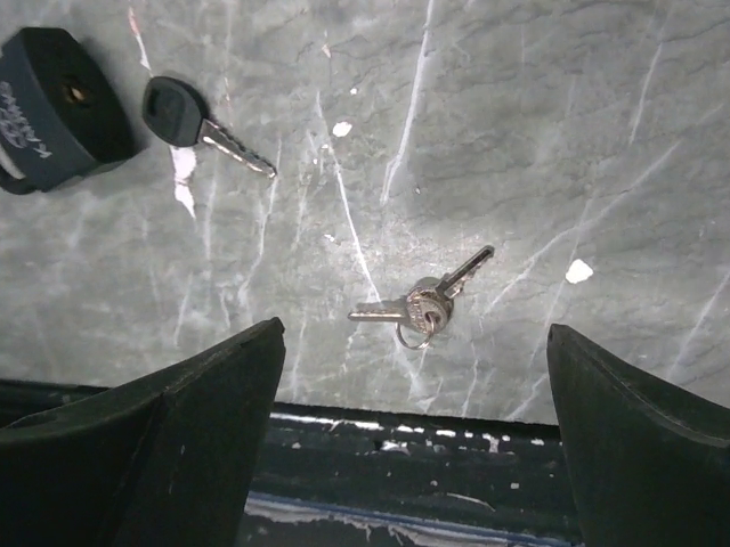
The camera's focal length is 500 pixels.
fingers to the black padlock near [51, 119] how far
17.2 cm.
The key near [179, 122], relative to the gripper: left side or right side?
Left.
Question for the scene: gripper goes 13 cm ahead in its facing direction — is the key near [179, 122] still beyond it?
No.
